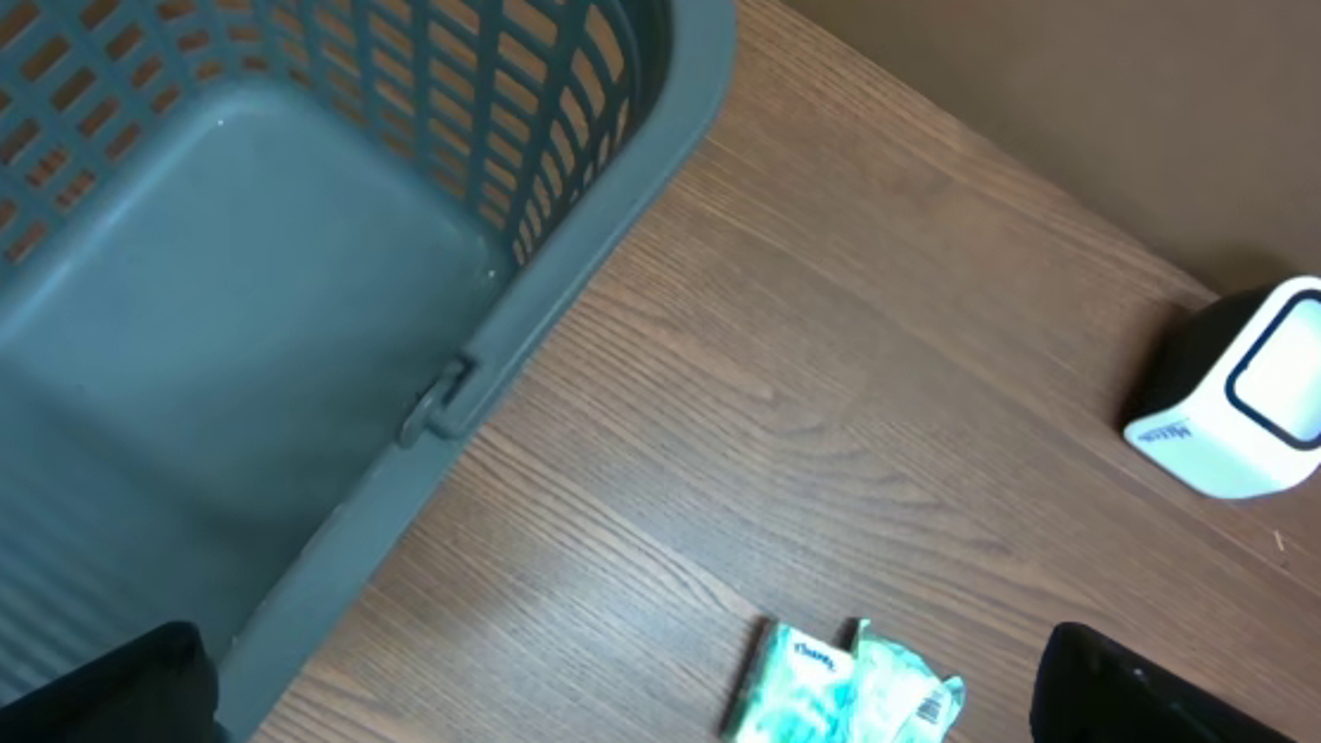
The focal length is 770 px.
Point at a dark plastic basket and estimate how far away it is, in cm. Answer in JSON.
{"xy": [238, 195], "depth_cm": 44.4}
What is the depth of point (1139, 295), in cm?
55.0
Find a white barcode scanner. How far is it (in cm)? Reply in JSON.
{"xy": [1239, 407], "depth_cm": 46.8}
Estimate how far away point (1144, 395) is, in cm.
52.6
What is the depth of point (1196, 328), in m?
0.522
